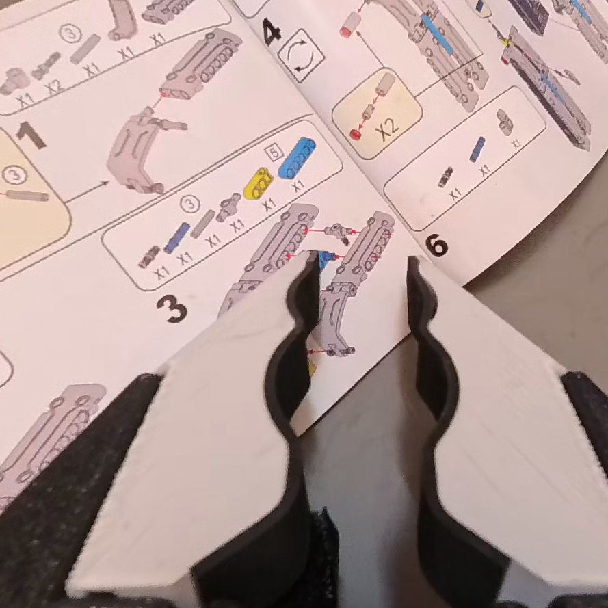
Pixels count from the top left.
How far is pixel <405, 189> from me, looking through this camera? In inches, please. Answer: 6.7 inches
How far is the white paper instruction booklet @ <142, 120> from me, looking through this camera? In inches, please. Answer: 5.9 inches
How far is pixel <392, 606> from me, looking through this camera? In inches, please. Answer: 5.5 inches
How far is pixel <576, 14> from me, looking through this camera? In inches, please. Answer: 9.3 inches
How far is pixel <226, 132> from me, looking through this camera? In inches, please. Answer: 6.2 inches
